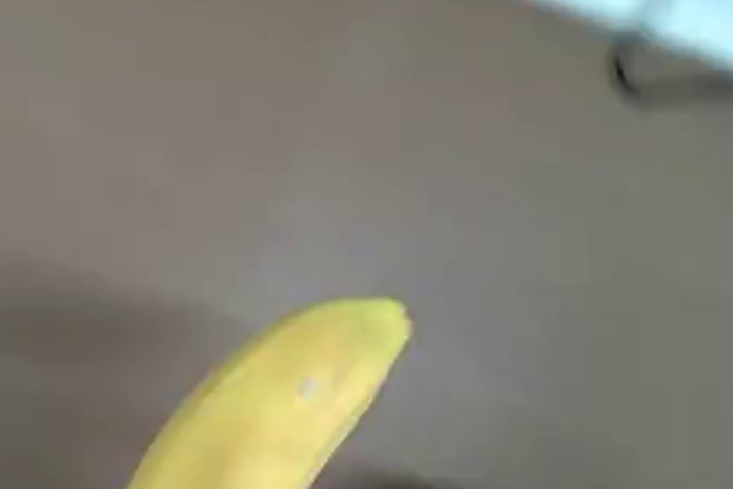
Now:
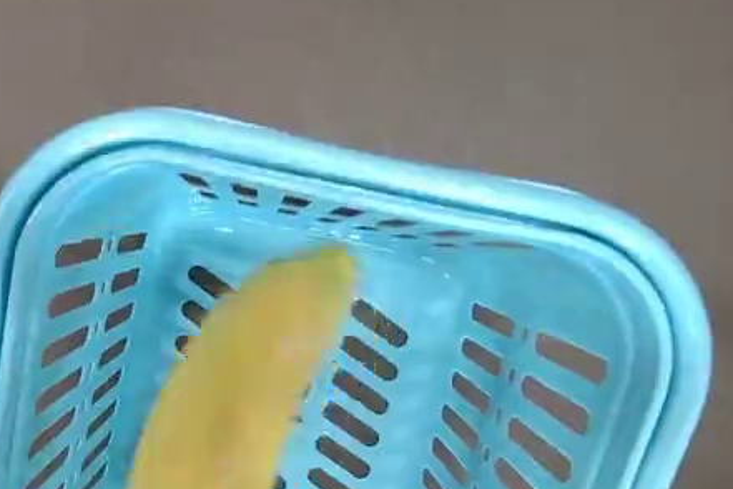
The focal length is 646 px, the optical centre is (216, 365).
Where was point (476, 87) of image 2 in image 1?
[615, 433]
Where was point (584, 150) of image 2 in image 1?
[679, 479]
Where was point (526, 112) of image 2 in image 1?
[645, 452]
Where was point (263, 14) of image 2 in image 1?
[486, 373]
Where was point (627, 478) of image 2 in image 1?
out of view
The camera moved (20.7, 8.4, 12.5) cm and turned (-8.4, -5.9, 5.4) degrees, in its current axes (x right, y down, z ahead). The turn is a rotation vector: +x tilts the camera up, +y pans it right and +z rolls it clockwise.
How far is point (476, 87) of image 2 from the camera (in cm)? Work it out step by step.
Match in image 1: (615, 433)
Lens distortion: small
Corrected for the turn = (615, 433) rotated by (8.4, 5.9, -5.4) degrees = (714, 296)
Disparity in x = 714 - 476 = 238 px
Pixels from centre = 714 - 216 = 498 px
Depth = (focal length * move right - pixels from centre * move ahead) / disparity = (646 * 20.7 - 498 * 12.5) / 238 = (13372.2 - 6225) / 238 = 7147.2 / 238 = 30.0 cm
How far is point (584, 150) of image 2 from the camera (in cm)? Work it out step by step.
Match in image 1: (679, 479)
Lens distortion: small
Corrected for the turn = (679, 479) rotated by (8.4, 5.9, -5.4) degrees = (787, 338)
Disparity in x = 787 - 584 = 203 px
Pixels from centre = 787 - 216 = 571 px
Depth = (focal length * move right - pixels from centre * move ahead) / disparity = (646 * 20.7 - 571 * 12.5) / 203 = (13372.2 - 7137.5) / 203 = 6234.7 / 203 = 30.7 cm
